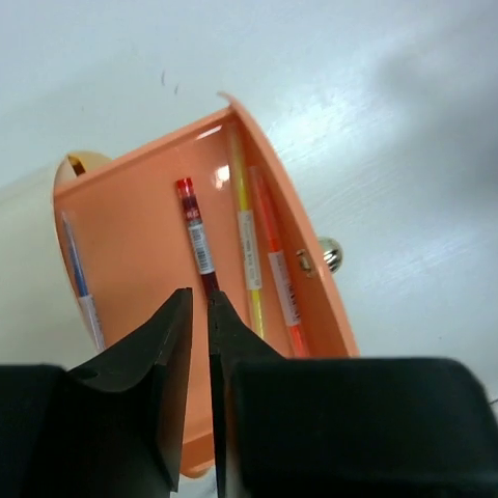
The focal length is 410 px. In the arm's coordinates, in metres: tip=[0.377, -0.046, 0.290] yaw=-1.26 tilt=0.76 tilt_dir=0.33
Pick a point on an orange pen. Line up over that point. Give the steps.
Orange pen: at (264, 201)
Going straight down, the gripper lands at: (207, 263)
Gap right in the picture ≈ 0.033 m
Gap up in the picture ≈ 0.035 m
Picture right, in the arm's axes = (cos(yaw), sin(yaw)) = (cos(-1.26), sin(-1.26)) = (0.306, -0.952)
Picture up, in the arm's axes = (-sin(yaw), cos(yaw)) = (0.952, 0.306)
Move = gap right × picture right + gap up × picture up = 0.033 × (0.306, -0.952) + 0.035 × (0.952, 0.306) = (0.043, -0.021) m
Target = tip + move = (0.377, -0.046) + (0.043, -0.021) = (0.420, -0.067) m
Length of the move = √(0.043² + (-0.021)²) = 0.048 m
Lined up before the move (within 0.02 m)? 0.048 ≥ 0.02, so no
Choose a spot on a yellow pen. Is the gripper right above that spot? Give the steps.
Yellow pen: at (238, 168)
Going straight down, the gripper lands at: (207, 263)
Gap right in the picture ≈ 0.018 m
Gap up in the picture ≈ 0.055 m
Picture right, in the arm's axes = (cos(yaw), sin(yaw)) = (cos(-1.26), sin(-1.26)) = (0.306, -0.952)
Picture up, in the arm's axes = (-sin(yaw), cos(yaw)) = (0.952, 0.306)
Move = gap right × picture right + gap up × picture up = 0.018 × (0.306, -0.952) + 0.055 × (0.952, 0.306) = (0.058, 0.000) m
Target = tip + move = (0.377, -0.046) + (0.058, 0.000) = (0.435, -0.046) m
Length of the move = √(0.058² + 0.000²) = 0.058 m
Lined up (within 0.02 m)? 0.058 ≥ 0.02, so no
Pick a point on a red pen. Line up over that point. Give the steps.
Red pen: at (185, 186)
Going straight down, the gripper lands at: (207, 263)
Gap right in the picture ≈ -0.013 m
Gap up in the picture ≈ 0.045 m
Picture right, in the arm's axes = (cos(yaw), sin(yaw)) = (cos(-1.26), sin(-1.26)) = (0.306, -0.952)
Picture up, in the arm's axes = (-sin(yaw), cos(yaw)) = (0.952, 0.306)
Move = gap right × picture right + gap up × picture up = -0.013 × (0.306, -0.952) + 0.045 × (0.952, 0.306) = (0.039, 0.026) m
Target = tip + move = (0.377, -0.046) + (0.039, 0.026) = (0.416, -0.020) m
Length of the move = √(0.039² + 0.026²) = 0.047 m
Lined up before the move (within 0.02 m)? 0.047 ≥ 0.02, so no
